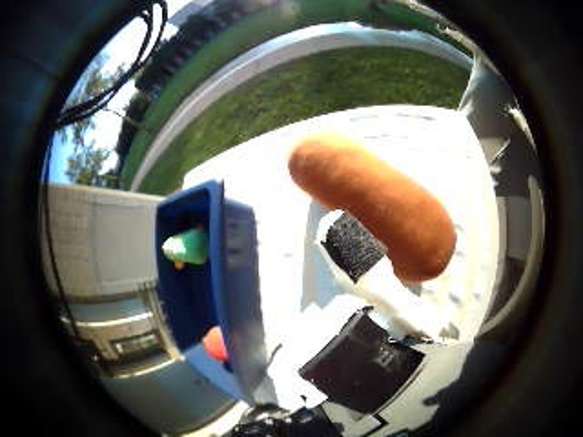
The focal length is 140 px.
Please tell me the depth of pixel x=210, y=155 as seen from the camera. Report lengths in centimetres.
153.9
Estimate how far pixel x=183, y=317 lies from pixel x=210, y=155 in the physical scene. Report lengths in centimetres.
182.9
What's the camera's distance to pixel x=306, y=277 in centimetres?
18.9
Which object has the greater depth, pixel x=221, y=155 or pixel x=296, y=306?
pixel x=221, y=155
